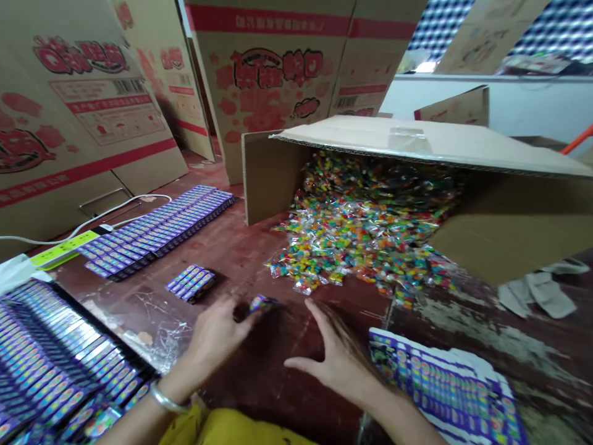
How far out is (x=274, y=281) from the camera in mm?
467

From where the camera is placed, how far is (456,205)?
519 millimetres

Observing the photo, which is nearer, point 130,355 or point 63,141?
point 130,355

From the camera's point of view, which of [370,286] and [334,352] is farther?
[370,286]

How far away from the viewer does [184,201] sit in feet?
2.041

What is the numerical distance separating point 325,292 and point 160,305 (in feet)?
1.218

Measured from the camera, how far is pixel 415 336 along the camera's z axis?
1.371 ft

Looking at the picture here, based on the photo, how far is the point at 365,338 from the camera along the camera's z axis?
1.308 ft

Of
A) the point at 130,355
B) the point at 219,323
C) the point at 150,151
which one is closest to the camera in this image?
the point at 219,323

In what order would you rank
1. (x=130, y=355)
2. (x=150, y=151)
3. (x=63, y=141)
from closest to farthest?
1. (x=130, y=355)
2. (x=63, y=141)
3. (x=150, y=151)

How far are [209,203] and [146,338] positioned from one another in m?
0.483

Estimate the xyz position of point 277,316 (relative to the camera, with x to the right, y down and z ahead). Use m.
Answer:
(-0.040, 0.239, 0.372)

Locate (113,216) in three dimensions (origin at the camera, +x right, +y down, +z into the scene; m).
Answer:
(-0.641, -0.028, 0.596)

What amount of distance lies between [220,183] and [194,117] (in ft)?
1.334

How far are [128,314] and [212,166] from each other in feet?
2.815

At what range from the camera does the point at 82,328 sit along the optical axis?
386mm

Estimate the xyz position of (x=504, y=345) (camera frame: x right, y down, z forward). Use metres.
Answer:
(0.390, 0.310, 0.430)

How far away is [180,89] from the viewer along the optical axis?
0.761 meters

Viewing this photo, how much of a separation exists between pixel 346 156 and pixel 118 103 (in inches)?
27.85

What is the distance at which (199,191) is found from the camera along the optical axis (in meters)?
0.675

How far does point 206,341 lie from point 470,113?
2661 mm

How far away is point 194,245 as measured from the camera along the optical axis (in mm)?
531

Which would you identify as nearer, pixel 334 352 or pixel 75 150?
pixel 334 352
